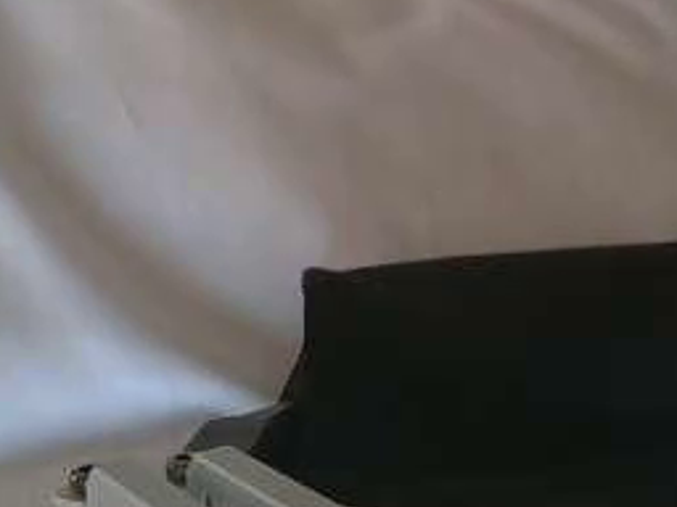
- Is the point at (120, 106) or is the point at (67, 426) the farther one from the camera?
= point at (120, 106)
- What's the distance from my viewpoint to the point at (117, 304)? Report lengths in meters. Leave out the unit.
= 0.243
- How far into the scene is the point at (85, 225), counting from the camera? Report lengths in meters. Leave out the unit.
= 0.251
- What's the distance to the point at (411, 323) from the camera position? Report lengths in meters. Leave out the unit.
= 0.242
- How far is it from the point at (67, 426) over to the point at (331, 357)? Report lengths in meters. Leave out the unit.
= 0.057
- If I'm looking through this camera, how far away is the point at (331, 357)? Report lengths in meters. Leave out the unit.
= 0.240
